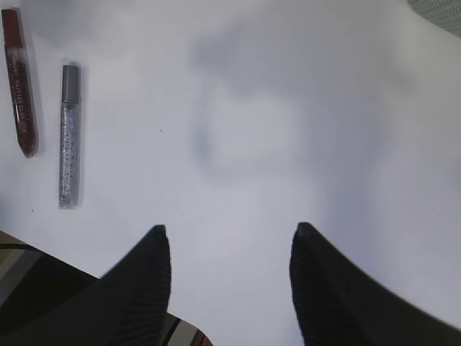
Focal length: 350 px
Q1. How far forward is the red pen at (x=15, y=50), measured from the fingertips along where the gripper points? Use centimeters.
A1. 22.9 centimeters

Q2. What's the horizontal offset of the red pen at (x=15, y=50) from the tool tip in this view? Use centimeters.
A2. 18.2 centimeters to the left

